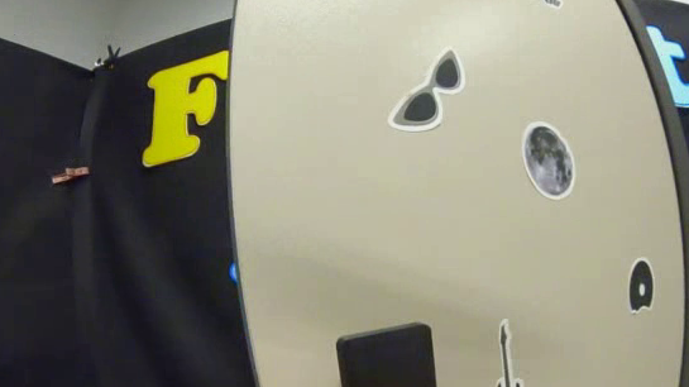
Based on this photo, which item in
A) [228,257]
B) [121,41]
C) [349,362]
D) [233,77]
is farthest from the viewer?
[121,41]

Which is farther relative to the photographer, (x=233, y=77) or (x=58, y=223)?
(x=58, y=223)

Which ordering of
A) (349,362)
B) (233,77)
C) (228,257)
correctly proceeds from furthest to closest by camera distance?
(228,257) → (233,77) → (349,362)

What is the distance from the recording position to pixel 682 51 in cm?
77.9

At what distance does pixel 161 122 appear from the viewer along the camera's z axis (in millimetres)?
1010

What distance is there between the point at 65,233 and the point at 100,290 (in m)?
0.201

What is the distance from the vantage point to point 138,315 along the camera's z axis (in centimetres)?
90.6

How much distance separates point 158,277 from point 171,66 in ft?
2.123

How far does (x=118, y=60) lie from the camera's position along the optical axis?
111.9cm

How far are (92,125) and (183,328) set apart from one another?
70.4 cm

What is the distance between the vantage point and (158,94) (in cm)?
103.2

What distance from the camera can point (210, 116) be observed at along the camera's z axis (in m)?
0.970

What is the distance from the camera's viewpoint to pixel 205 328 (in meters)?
0.887

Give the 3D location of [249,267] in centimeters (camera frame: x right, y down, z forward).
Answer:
(-3.1, 2.6, 12.8)

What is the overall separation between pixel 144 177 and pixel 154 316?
39.5 centimetres

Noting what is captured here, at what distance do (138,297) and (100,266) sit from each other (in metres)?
0.154

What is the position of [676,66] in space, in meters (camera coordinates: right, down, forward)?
(0.823, -0.440, 0.779)

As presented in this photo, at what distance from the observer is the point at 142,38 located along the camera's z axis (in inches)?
48.00

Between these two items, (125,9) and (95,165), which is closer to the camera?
(95,165)

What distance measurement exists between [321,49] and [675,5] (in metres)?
1.308

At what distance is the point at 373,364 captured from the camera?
0.357ft

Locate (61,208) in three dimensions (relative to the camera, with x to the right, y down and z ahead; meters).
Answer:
(-0.765, 0.001, 0.927)

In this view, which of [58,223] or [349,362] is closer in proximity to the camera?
[349,362]
